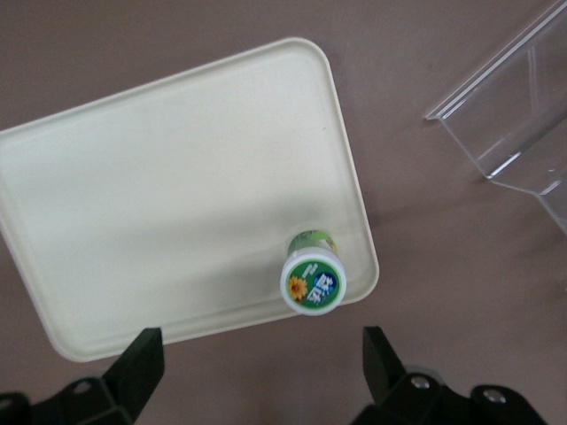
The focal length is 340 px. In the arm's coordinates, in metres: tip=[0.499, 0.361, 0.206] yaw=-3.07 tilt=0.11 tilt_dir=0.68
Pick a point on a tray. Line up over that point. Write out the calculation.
Tray: pixel (156, 199)
Where the gripper would land: (296, 226)
Offset right in the picture ~ -0.147 m
Offset up in the picture ~ 0.031 m
Picture right, in the arm's axes = (cos(yaw), sin(yaw)) = (cos(-3.07), sin(-3.07)) = (-0.997, -0.072)
Picture up, in the arm's axes = (-sin(yaw), cos(yaw)) = (0.072, -0.997)
Move = offset right * picture right + offset up * picture up = -0.147 * (-0.997, -0.072) + 0.031 * (0.072, -0.997) = (0.149, -0.020) m
Goal = tip + move = (0.499, 0.361) + (0.149, -0.020) = (0.648, 0.341) m
Distance to move = sqrt(0.149**2 + (-0.020)**2) = 0.150 m
Already lined up (within 0.02 m)? 0.150 >= 0.02, so no
